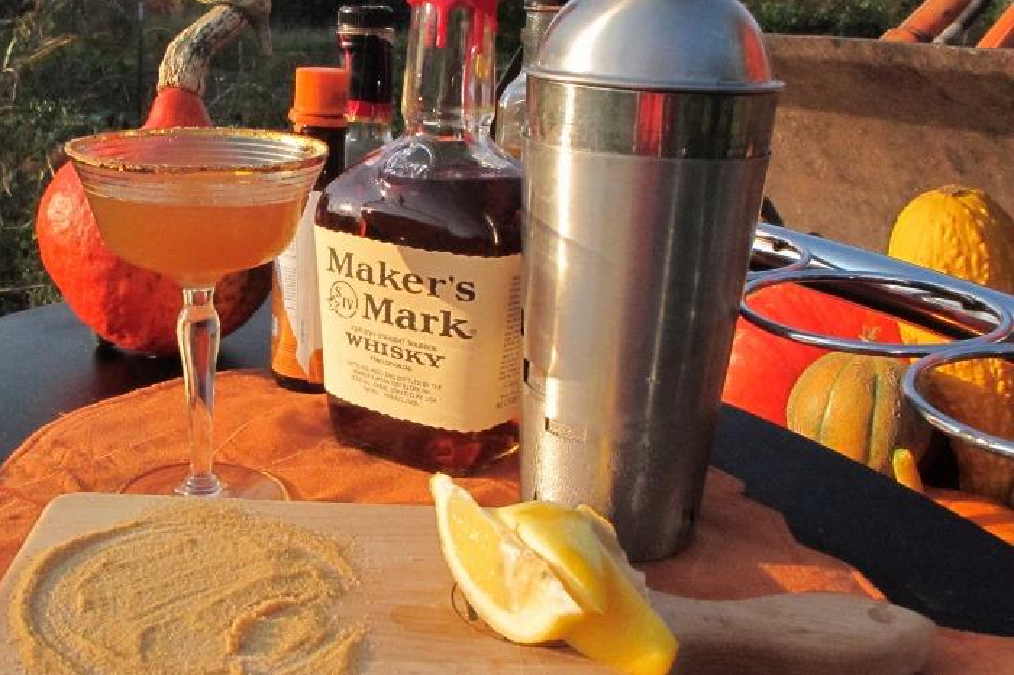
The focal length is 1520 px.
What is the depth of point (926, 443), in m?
0.790
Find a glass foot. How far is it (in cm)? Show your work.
Location: (225, 483)
Edges: (125, 484), (284, 485)
Apparent size = sqrt((284 - 125)**2 + (485 - 484)**2) = 159 px
Actual size ~ 6.8 cm
Distance = focal length * actual size / apparent size = 1520 * 6.8 / 159 = 65.0 cm
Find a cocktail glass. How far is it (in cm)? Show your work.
Location: (196, 246)
Edges: (193, 128), (207, 496)
Apparent size = sqrt((207 - 193)**2 + (496 - 128)**2) = 368 px
Actual size ~ 14.8 cm
Distance = focal length * actual size / apparent size = 1520 * 14.8 / 368 = 61.1 cm
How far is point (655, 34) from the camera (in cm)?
52.0
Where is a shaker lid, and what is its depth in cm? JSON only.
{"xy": [658, 5], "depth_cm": 52.6}
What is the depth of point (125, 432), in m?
0.692
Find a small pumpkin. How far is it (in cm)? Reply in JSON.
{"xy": [74, 225], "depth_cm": 77.5}
